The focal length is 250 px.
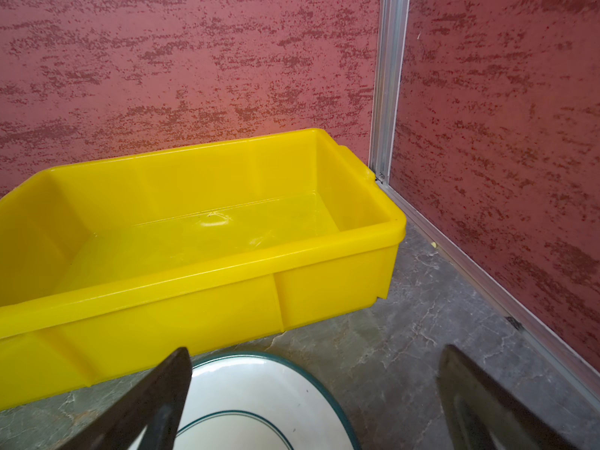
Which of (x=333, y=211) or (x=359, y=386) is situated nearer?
(x=359, y=386)

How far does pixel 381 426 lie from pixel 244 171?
1.030ft

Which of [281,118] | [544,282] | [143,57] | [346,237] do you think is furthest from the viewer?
[281,118]

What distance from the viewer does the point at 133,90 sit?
0.366m

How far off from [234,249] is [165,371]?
0.239 metres

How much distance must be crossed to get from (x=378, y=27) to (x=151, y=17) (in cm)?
33.5

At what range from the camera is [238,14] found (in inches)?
13.80

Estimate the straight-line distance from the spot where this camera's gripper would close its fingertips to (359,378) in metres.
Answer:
0.126

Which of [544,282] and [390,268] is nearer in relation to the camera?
[390,268]

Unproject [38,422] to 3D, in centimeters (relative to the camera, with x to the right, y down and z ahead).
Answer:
(-19.2, 13.6, 19.6)

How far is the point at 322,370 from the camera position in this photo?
0.204 metres

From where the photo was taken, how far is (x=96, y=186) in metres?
0.336

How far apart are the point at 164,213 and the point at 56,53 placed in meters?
0.224

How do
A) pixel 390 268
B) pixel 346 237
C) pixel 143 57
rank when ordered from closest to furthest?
pixel 346 237 → pixel 390 268 → pixel 143 57

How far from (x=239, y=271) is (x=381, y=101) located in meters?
0.410

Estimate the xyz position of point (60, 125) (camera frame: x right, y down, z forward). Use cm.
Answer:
(-33.9, -13.3, 36.8)

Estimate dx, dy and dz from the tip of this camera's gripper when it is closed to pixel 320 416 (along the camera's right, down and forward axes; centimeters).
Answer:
(1.1, 7.0, 7.3)

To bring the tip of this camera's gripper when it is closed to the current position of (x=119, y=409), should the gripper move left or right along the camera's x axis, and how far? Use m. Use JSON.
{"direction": "left", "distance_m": 0.050}

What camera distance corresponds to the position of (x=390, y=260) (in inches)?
7.87

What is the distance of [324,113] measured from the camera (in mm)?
454

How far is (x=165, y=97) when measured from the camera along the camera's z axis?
1.247ft

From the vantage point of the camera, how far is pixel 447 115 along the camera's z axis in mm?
339

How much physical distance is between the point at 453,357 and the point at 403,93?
44.3 cm

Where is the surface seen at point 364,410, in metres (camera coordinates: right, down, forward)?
(0.046, 0.123, 0.179)

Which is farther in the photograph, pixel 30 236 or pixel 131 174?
pixel 131 174

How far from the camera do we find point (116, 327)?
17.4cm

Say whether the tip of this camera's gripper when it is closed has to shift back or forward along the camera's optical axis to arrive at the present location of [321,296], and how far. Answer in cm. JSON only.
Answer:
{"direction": "forward", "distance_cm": 11.2}
